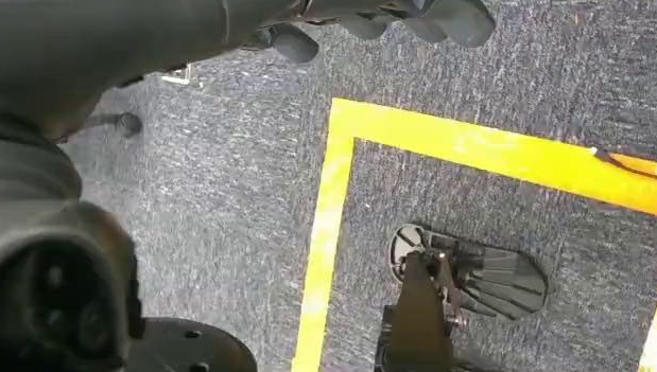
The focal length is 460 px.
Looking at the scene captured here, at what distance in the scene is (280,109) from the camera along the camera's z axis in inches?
33.39

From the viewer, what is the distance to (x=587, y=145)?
1.692 ft

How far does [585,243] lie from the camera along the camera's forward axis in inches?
20.70

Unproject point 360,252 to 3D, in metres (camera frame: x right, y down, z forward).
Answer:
(0.055, 0.112, 0.762)

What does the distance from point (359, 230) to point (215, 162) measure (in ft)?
1.26

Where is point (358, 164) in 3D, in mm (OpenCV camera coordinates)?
(50, -35, 744)

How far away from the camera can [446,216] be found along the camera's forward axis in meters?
0.65

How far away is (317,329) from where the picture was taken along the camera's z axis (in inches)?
33.46

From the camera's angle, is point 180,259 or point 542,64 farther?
point 180,259

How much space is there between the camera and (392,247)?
701 mm

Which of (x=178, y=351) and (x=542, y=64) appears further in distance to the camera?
(x=542, y=64)

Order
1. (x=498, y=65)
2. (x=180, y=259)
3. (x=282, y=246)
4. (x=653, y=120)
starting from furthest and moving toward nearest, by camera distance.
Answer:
(x=180, y=259), (x=282, y=246), (x=498, y=65), (x=653, y=120)

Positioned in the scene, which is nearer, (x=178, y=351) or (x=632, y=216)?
(x=178, y=351)

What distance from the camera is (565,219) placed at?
1.765 feet

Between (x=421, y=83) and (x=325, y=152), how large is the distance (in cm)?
21.5

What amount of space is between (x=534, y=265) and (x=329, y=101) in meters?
0.42

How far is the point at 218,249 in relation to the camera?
1.01 metres

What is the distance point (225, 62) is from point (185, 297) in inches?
21.84

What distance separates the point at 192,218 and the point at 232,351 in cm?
85.5

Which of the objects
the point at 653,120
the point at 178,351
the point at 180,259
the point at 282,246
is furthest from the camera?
the point at 180,259

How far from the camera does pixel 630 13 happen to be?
1.554 ft

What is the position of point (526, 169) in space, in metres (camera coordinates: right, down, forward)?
(0.257, -0.022, 0.564)

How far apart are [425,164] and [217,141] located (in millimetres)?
491
